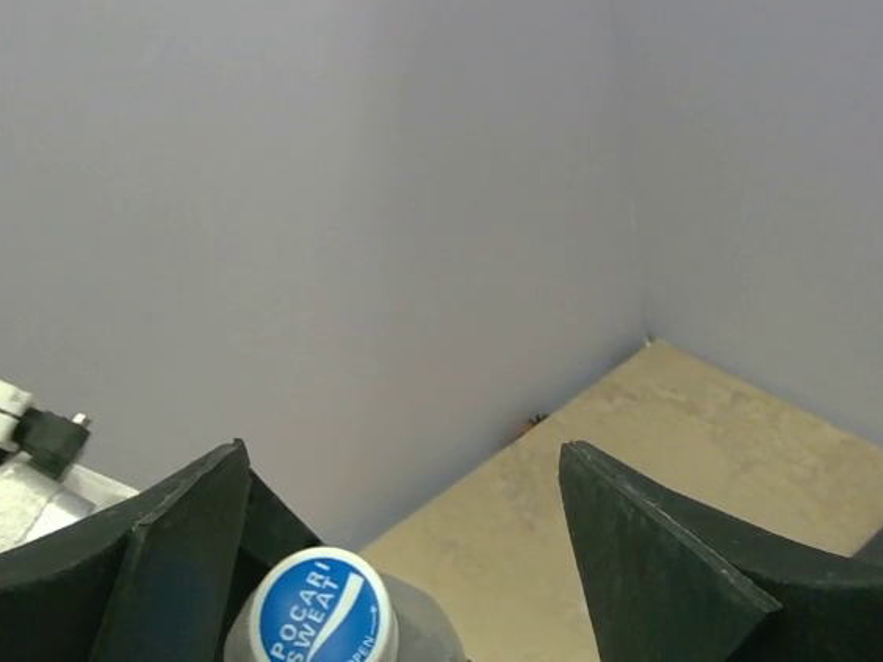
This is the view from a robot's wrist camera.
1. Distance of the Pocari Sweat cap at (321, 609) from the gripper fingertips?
3.4 centimetres, roughly.
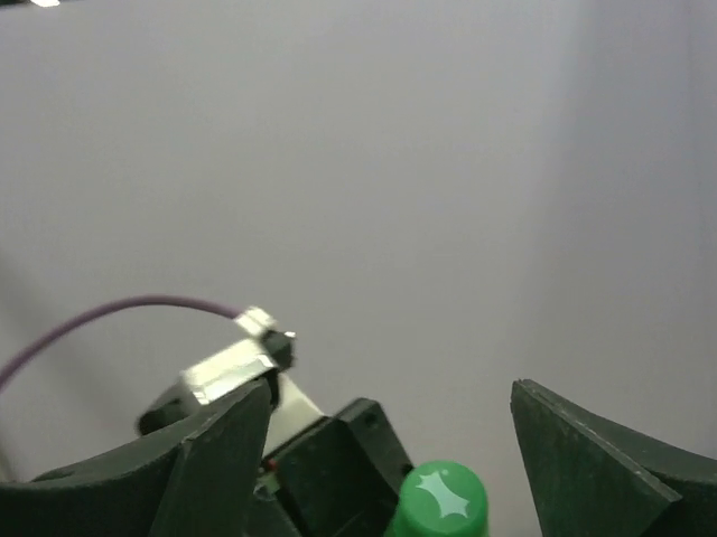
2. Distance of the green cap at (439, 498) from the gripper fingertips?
4.5 centimetres, roughly.
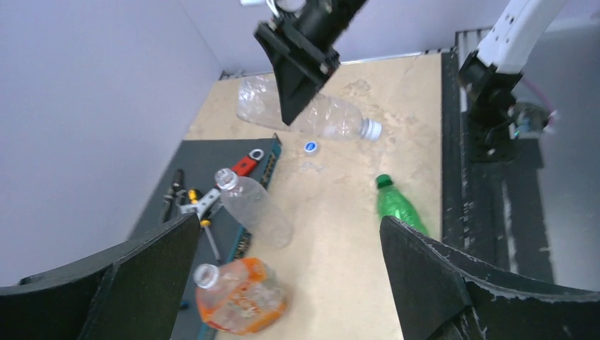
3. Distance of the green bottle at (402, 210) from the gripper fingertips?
40.4 centimetres, roughly.
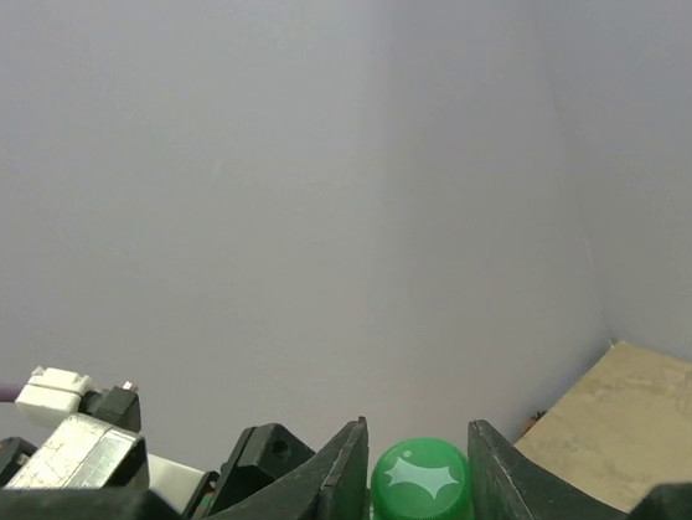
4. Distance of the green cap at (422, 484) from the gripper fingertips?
1.6 centimetres, roughly.
